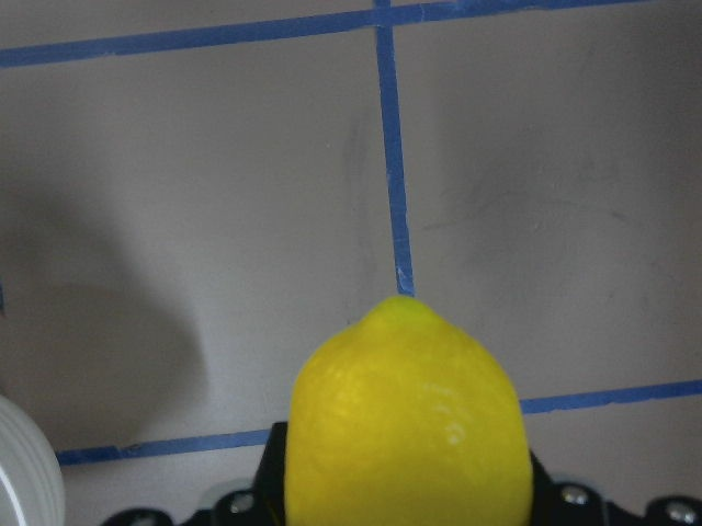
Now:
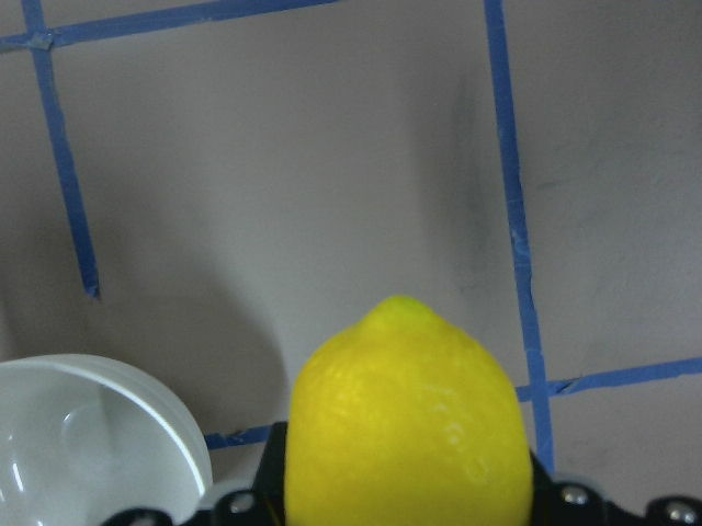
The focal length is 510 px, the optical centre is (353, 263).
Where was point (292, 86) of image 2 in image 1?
[191, 121]
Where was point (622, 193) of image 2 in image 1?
[503, 238]
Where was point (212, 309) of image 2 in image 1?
[110, 328]
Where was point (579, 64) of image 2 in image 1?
[466, 114]
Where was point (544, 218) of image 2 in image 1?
[429, 258]
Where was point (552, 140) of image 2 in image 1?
[438, 185]
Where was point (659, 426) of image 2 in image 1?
hidden
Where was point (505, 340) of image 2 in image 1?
hidden
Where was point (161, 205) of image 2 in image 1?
[63, 227]
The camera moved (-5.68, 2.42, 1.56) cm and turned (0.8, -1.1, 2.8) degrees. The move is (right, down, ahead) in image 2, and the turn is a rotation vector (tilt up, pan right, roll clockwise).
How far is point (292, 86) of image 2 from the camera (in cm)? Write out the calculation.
Match in image 1: (191, 121)
Lens distortion: small
Corrected for the turn = (191, 121) rotated by (-0.8, 1.1, -2.8) degrees = (196, 137)
Parallax in x = 196 - 292 = -96 px
Pixels from centre = 196 - 353 = -157 px
Depth = (focal length · move right - pixels from centre · move ahead) / parallax = (510 · (-5.68) - (-157) · 1.56) / (-96) = (-2896.8 - (-244.92)) / (-96) = -2651.88 / (-96) = 27.6 cm
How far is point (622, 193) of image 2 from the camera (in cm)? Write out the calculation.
Match in image 1: (503, 238)
Lens distortion: small
Corrected for the turn = (503, 238) rotated by (-0.8, 1.1, -2.8) degrees = (512, 237)
Parallax in x = 512 - 622 = -110 px
Pixels from centre = 512 - 353 = 159 px
Depth = (focal length · move right - pixels from centre · move ahead) / parallax = (510 · (-5.68) - 159 · 1.56) / (-110) = (-2896.8 - 248.04) / (-110) = -3144.84 / (-110) = 28.6 cm
